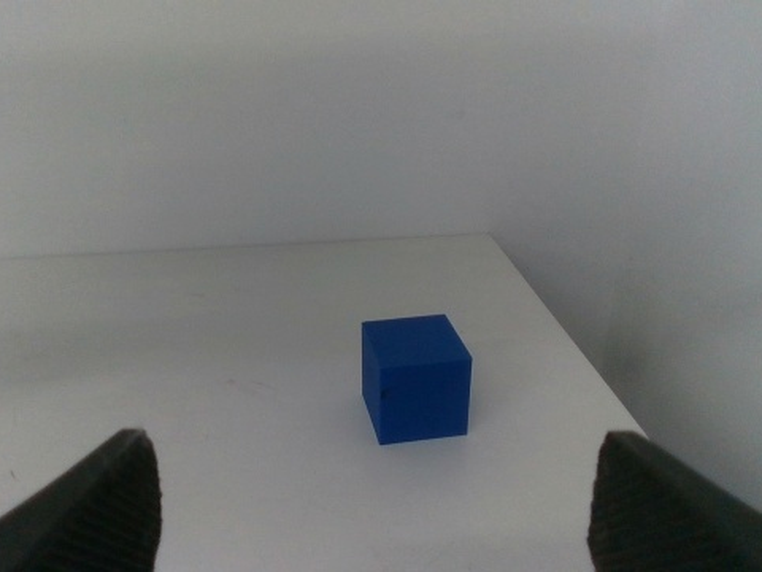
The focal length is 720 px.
Question: gripper to the blue cube: go left or go right?
Answer: right

Question: Would a 20 inches advance of the TCP along its approach vector fall short of the blue cube? True or false?
Answer: False.

